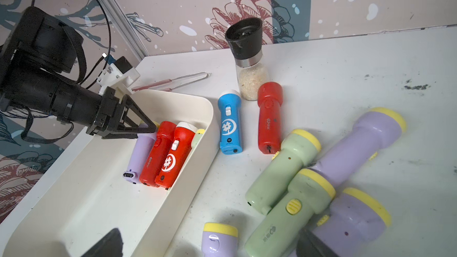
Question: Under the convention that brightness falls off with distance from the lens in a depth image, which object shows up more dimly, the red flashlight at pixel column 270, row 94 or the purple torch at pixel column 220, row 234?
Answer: The red flashlight.

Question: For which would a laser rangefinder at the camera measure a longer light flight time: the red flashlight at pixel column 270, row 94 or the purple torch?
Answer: The red flashlight.

